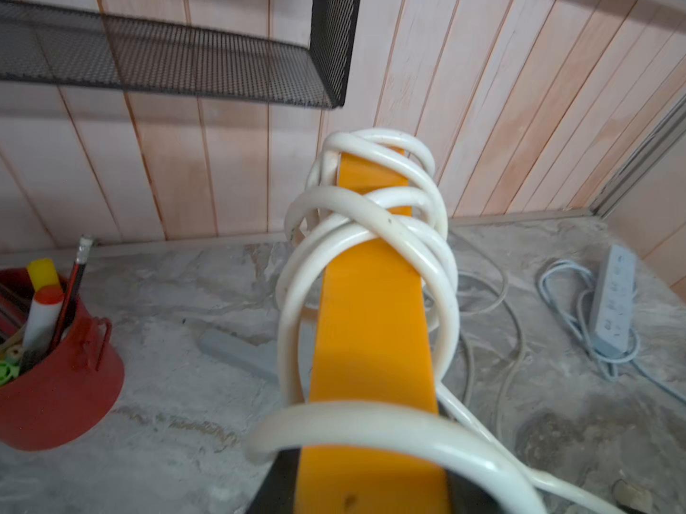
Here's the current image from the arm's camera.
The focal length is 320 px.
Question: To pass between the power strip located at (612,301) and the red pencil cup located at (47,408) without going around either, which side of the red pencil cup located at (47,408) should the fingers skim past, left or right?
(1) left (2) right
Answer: 2

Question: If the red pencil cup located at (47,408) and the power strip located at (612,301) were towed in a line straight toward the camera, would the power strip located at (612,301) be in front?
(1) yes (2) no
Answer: 2

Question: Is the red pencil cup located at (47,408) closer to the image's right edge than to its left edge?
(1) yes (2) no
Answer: 2

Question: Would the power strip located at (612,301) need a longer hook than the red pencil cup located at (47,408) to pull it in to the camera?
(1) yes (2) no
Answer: 1

